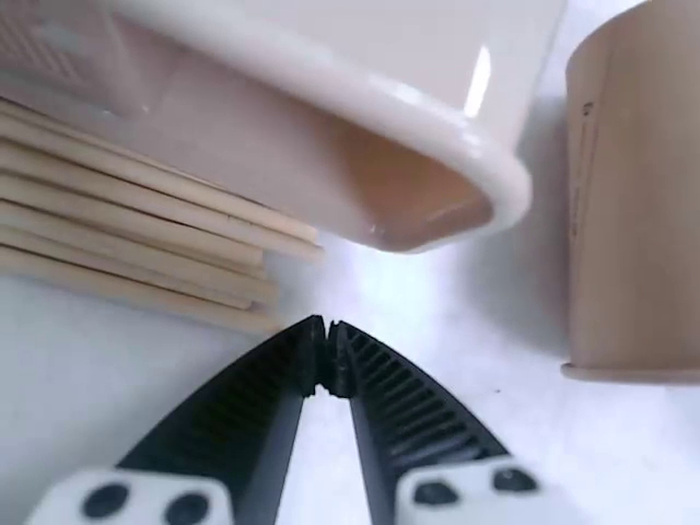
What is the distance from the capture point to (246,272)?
0.134 metres

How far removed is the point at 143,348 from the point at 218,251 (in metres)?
0.033

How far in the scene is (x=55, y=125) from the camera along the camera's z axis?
0.125m

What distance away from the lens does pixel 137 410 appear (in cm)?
13.2

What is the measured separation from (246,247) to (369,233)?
0.034m

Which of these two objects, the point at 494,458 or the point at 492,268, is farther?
the point at 492,268

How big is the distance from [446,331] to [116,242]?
0.301ft

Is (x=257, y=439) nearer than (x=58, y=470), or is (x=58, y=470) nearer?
(x=257, y=439)

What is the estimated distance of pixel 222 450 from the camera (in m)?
0.086

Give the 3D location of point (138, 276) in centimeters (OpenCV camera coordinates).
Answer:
(-5.8, 0.3, 12.9)

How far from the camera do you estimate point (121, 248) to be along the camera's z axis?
12.7 centimetres

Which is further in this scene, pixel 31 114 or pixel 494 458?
pixel 31 114

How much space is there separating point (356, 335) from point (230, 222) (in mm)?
45

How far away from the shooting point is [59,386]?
0.129 m

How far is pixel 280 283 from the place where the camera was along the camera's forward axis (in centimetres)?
13.5

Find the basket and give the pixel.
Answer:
(361,108)

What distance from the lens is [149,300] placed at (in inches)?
5.09

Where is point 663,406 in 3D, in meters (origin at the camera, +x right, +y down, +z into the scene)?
(0.095, 0.045, 0.157)
